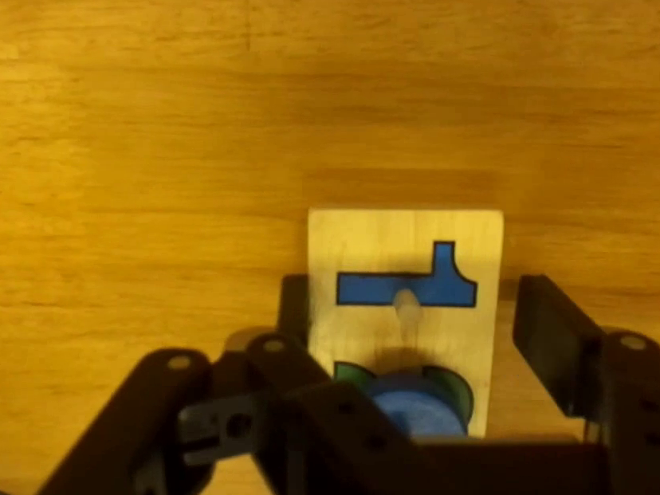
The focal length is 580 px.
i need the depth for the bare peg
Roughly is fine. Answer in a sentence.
I'd estimate 16 cm.
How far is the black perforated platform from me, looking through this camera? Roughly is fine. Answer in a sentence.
I can't see the black perforated platform here.
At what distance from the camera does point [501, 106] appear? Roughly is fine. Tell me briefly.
Maybe 16 cm.
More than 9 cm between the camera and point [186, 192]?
yes
